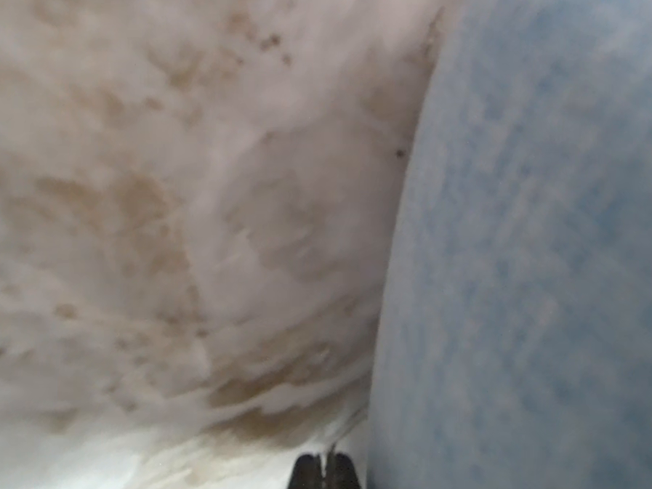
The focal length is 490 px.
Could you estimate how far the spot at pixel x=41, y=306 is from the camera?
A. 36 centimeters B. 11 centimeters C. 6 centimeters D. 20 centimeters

C

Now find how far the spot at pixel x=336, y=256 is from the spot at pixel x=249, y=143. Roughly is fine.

2 centimeters

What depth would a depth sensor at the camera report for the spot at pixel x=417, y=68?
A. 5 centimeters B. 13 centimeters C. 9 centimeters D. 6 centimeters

D

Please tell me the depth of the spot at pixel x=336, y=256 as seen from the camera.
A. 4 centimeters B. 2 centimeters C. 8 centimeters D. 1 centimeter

C

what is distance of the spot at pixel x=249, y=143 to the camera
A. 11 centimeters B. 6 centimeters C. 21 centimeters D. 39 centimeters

B

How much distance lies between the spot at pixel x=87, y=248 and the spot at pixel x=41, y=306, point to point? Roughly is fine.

1 centimeter

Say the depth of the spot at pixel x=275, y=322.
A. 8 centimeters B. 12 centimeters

A

